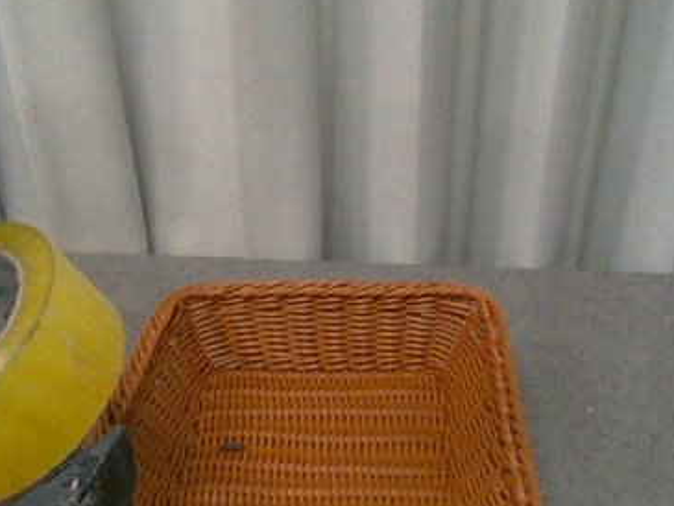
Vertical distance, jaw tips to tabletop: 0.270 meters.
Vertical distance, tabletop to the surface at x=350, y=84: 0.170 meters.
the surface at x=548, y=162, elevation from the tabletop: 0.107 meters.
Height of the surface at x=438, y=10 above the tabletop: 0.235 meters.
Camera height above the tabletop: 0.339 meters.
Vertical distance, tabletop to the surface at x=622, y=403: 0.000 meters.
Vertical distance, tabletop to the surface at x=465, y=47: 0.200 meters.
